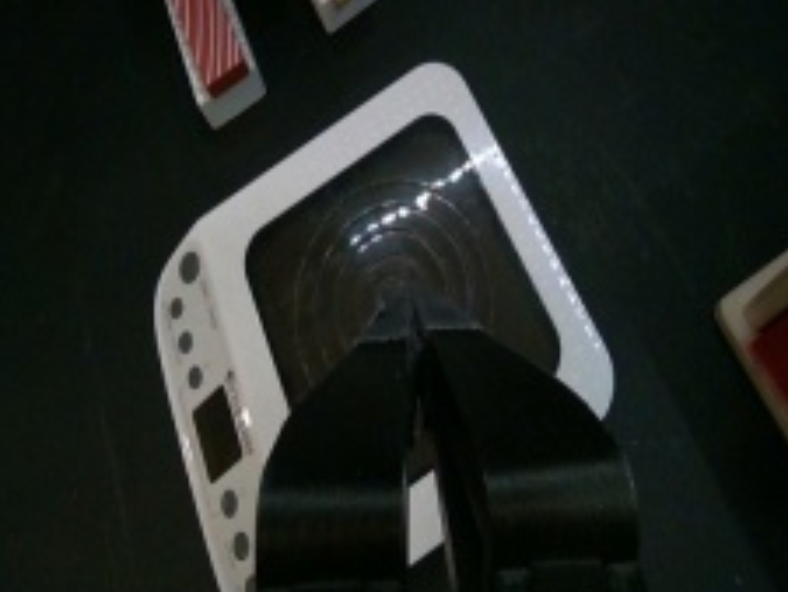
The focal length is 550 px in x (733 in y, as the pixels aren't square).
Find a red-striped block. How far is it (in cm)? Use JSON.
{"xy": [218, 57], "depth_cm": 31.7}
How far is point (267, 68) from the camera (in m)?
0.34
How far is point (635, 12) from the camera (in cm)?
30.5
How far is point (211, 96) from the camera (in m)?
0.32
